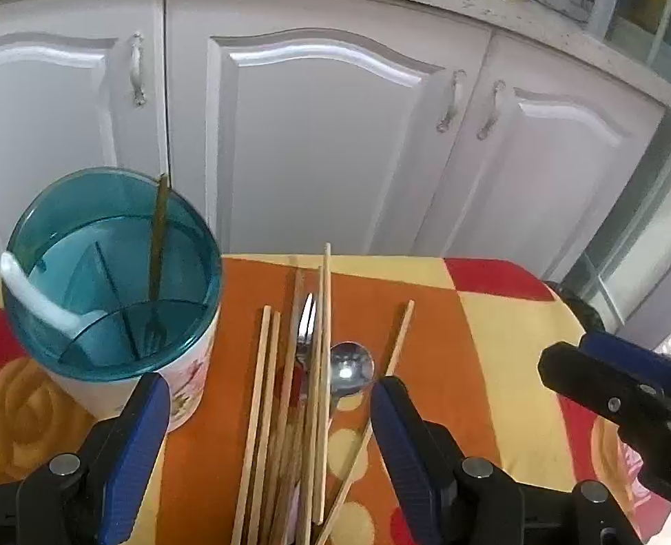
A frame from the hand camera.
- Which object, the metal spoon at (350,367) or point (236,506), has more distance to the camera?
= metal spoon at (350,367)
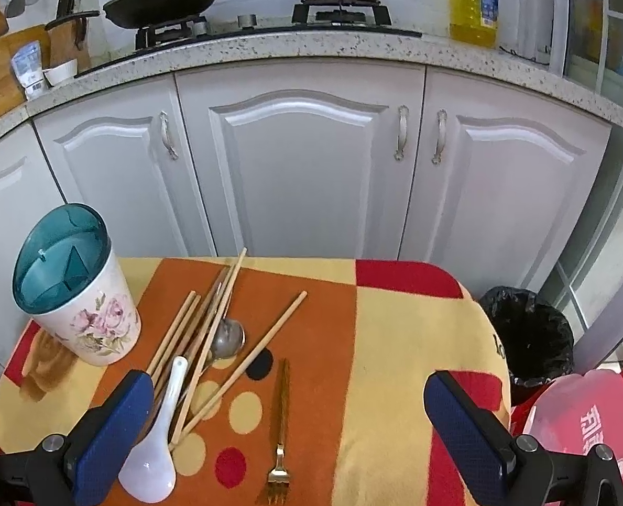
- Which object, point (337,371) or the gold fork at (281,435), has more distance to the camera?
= point (337,371)
